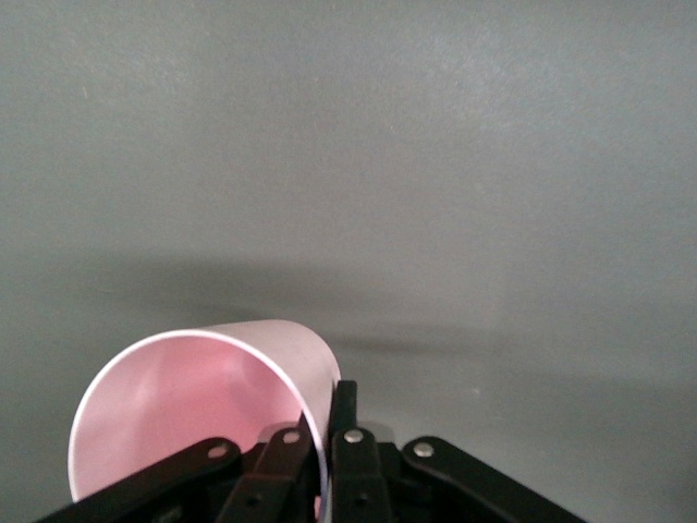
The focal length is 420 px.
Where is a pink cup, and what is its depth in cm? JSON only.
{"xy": [233, 380], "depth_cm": 21.3}
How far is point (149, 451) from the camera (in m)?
0.16
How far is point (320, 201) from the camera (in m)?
0.26
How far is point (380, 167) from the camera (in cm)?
25.8
